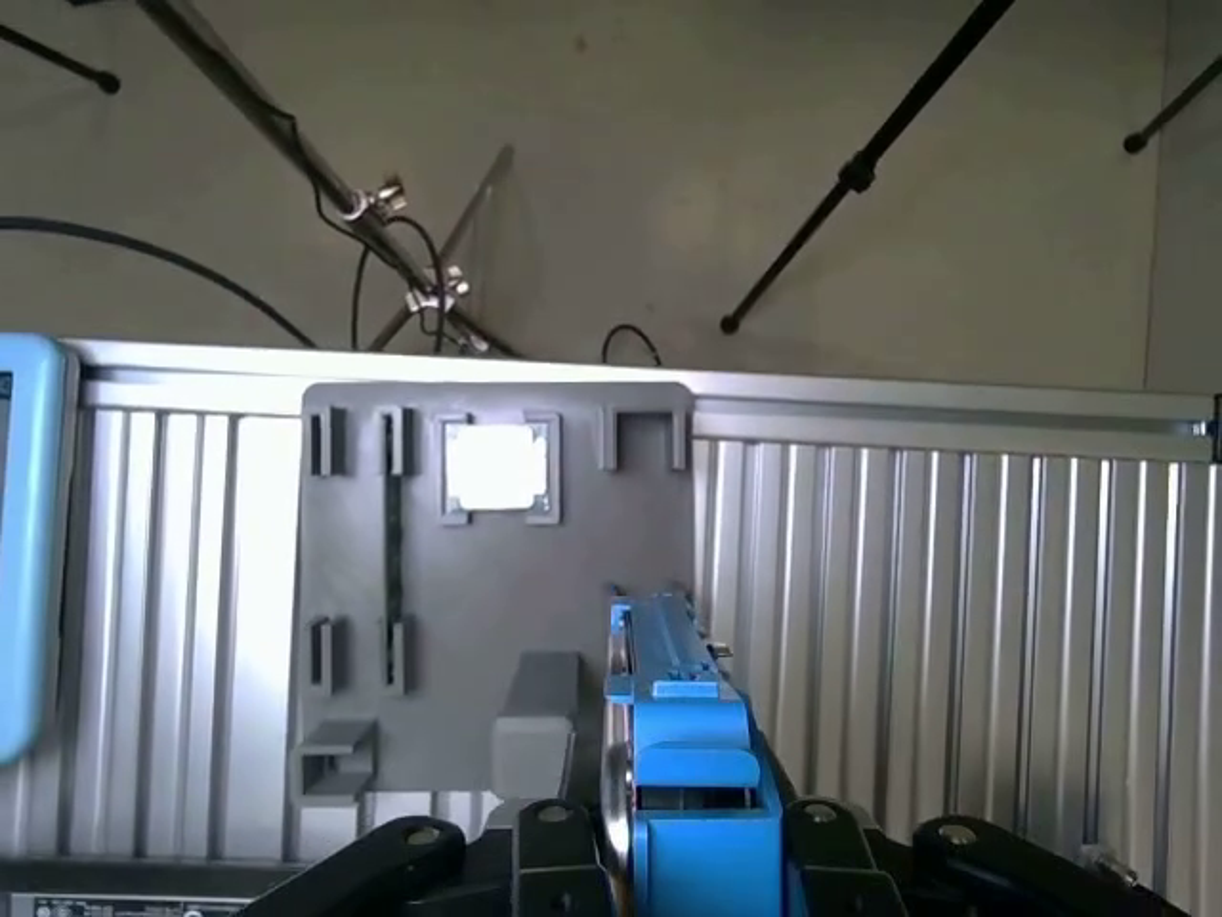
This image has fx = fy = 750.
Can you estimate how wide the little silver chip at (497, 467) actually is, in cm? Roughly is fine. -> 5 centimetres
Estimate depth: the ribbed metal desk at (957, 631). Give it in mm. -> 413 millimetres
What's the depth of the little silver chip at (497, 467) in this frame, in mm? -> 387 millimetres
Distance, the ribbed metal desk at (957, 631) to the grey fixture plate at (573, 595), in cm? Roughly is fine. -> 21 centimetres
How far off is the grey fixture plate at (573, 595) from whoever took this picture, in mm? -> 400 millimetres
